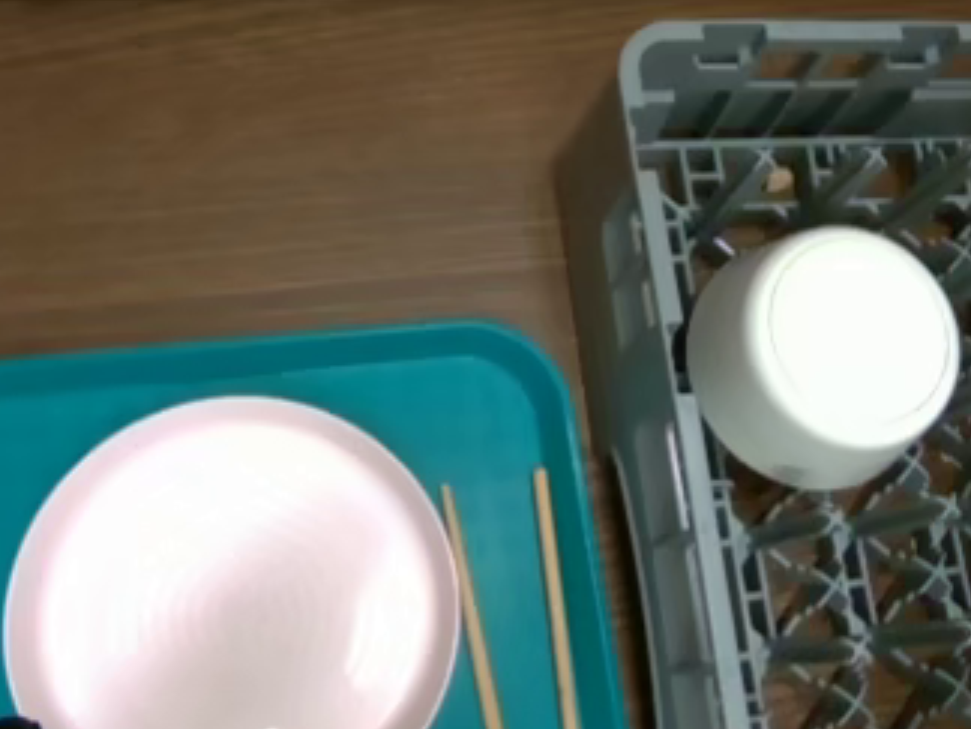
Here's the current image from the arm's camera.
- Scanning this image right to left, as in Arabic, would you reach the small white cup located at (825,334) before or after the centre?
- Before
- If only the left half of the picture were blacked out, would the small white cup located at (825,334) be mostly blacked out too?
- No
